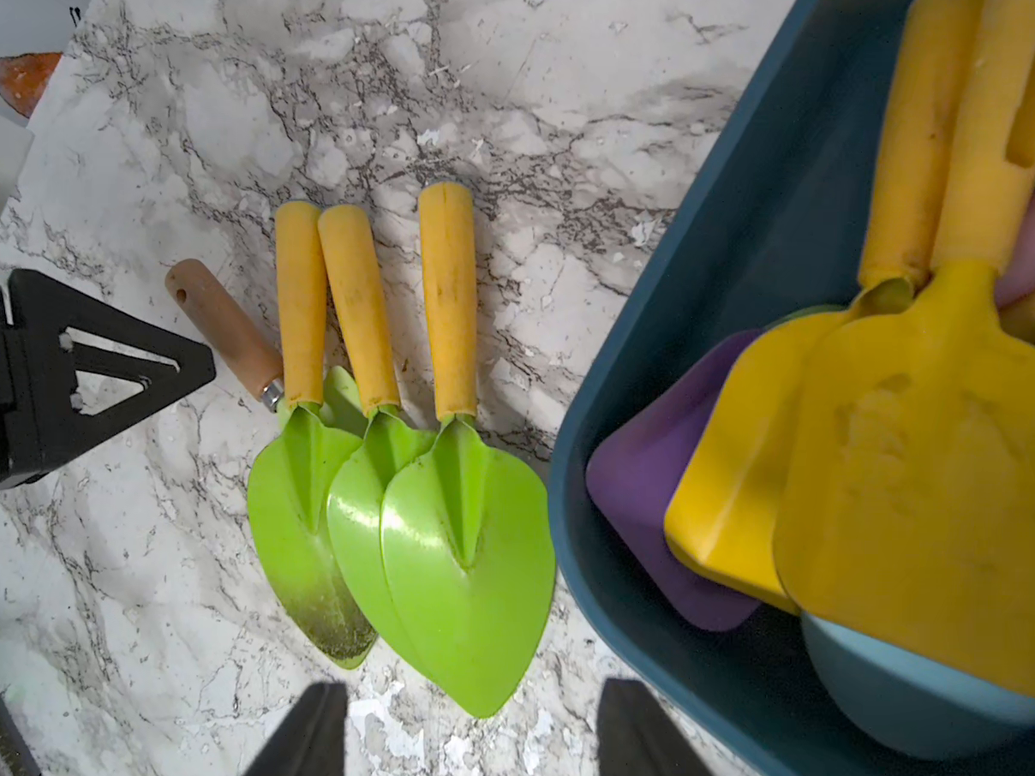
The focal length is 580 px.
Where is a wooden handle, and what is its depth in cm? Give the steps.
Location: (199, 295)
Opposite edges: (174, 265), (272, 383)
Size in the image = √((272 - 174)² + (383 - 265)²) = 153 px
Physical size ≈ 7.9 cm
Distance from the camera = focal length × physical size / size in the image = 580 × 7.9 / 153 = 29.9 cm
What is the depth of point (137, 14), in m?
0.408
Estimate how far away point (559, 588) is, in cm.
23.0
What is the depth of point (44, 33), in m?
0.485
